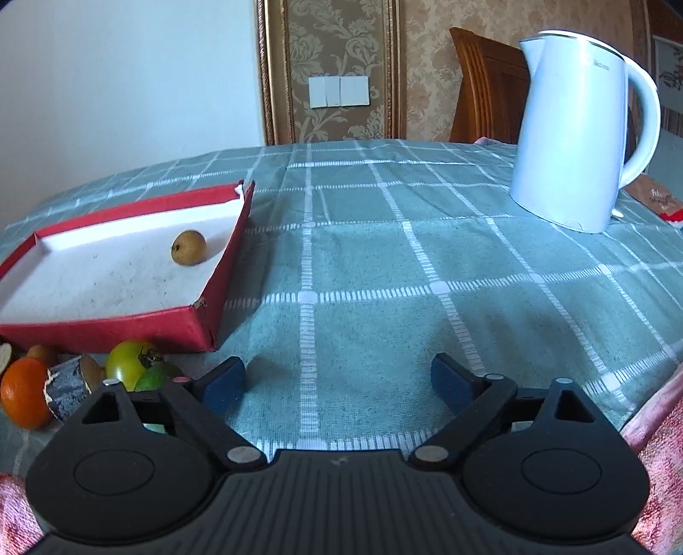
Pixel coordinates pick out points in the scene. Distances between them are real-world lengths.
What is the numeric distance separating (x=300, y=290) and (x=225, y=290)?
0.051m

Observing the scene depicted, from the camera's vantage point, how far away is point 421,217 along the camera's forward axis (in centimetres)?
30.5

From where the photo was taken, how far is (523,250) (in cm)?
25.4

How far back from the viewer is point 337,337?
18.2cm

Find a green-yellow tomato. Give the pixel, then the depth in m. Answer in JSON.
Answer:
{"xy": [130, 363], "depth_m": 0.128}

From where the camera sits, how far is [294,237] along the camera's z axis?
0.277m

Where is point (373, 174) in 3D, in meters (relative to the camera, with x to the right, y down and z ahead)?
(0.047, -0.148, 0.412)

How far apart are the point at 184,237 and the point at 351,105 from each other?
0.749 meters

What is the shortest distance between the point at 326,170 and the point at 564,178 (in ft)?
1.032

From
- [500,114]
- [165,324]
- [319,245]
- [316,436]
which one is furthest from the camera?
[500,114]

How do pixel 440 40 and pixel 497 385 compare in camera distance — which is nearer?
pixel 497 385

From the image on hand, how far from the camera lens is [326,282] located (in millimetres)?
223

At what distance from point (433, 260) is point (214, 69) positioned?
0.833 meters

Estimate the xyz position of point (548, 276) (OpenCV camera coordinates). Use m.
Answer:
(0.172, -0.007, 0.222)

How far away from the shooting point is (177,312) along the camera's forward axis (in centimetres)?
15.1

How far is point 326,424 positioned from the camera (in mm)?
137

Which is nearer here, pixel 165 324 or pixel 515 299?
pixel 165 324

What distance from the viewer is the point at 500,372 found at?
0.506ft
